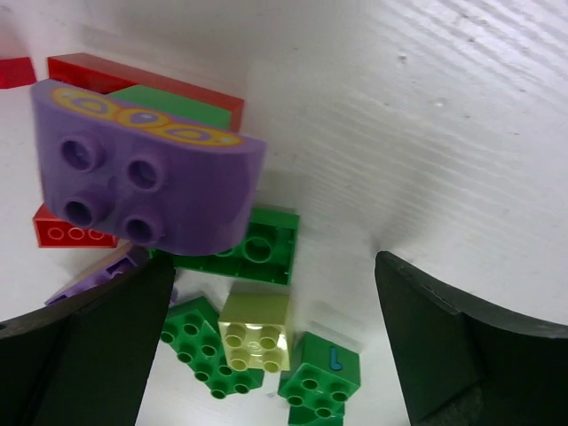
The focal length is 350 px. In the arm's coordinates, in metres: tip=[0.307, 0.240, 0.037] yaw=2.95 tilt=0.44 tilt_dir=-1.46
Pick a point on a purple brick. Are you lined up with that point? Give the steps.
Purple brick: pixel (125, 257)
Spot straight below the gripper: (274, 258)
Offset right in the image ~ -0.065 m
Offset up in the image ~ 0.001 m
Image right, in the arm's axes = (cos(yaw), sin(yaw)) = (cos(2.95), sin(2.95)) = (-0.982, 0.190)
Image up, in the arm's axes = (-sin(yaw), cos(yaw)) = (-0.190, -0.982)
Move = offset right * image right + offset up * image up = -0.065 * (-0.982, 0.190) + 0.001 * (-0.190, -0.982) = (0.064, -0.013) m
New position = tip + move = (0.307, 0.240) + (0.064, -0.013) = (0.371, 0.227) m
Length of the move = sqrt(0.064**2 + (-0.013)**2) = 0.065 m
Lined up (within 0.02 m)? 0.065 >= 0.02, so no
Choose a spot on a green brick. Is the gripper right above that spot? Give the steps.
Green brick: pixel (211, 115)
Spot straight below the gripper: (274, 258)
Offset right in the image ~ -0.014 m
Offset up in the image ~ 0.063 m
Image right, in the arm's axes = (cos(yaw), sin(yaw)) = (cos(2.95), sin(2.95)) = (-0.982, 0.190)
Image up, in the arm's axes = (-sin(yaw), cos(yaw)) = (-0.190, -0.982)
Move = offset right * image right + offset up * image up = -0.014 * (-0.982, 0.190) + 0.063 * (-0.190, -0.982) = (0.002, -0.065) m
New position = tip + move = (0.307, 0.240) + (0.002, -0.065) = (0.309, 0.175) m
Length of the move = sqrt(0.002**2 + (-0.065)**2) = 0.065 m
Lined up (within 0.02 m)? 0.065 >= 0.02, so no
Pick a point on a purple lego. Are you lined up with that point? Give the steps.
Purple lego: pixel (137, 173)
Spot straight below the gripper: (274, 258)
Offset right in the image ~ -0.022 m
Offset up in the image ~ 0.056 m
Image right, in the arm's axes = (cos(yaw), sin(yaw)) = (cos(2.95), sin(2.95)) = (-0.982, 0.190)
Image up, in the arm's axes = (-sin(yaw), cos(yaw)) = (-0.190, -0.982)
Move = offset right * image right + offset up * image up = -0.022 * (-0.982, 0.190) + 0.056 * (-0.190, -0.982) = (0.011, -0.059) m
New position = tip + move = (0.307, 0.240) + (0.011, -0.059) = (0.318, 0.181) m
Length of the move = sqrt(0.011**2 + (-0.059)**2) = 0.060 m
Lined up (within 0.02 m)? 0.060 >= 0.02, so no
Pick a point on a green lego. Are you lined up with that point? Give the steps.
Green lego: pixel (190, 330)
Spot straight below the gripper: (274, 258)
Offset right in the image ~ -0.045 m
Offset up in the image ~ -0.046 m
Image right, in the arm's axes = (cos(yaw), sin(yaw)) = (cos(2.95), sin(2.95)) = (-0.982, 0.190)
Image up, in the arm's axes = (-sin(yaw), cos(yaw)) = (-0.190, -0.982)
Move = offset right * image right + offset up * image up = -0.045 * (-0.982, 0.190) + (-0.046) * (-0.190, -0.982) = (0.053, 0.037) m
New position = tip + move = (0.307, 0.240) + (0.053, 0.037) = (0.360, 0.277) m
Length of the move = sqrt(0.053**2 + 0.037**2) = 0.065 m
Lined up (within 0.02 m)? 0.065 >= 0.02, so no
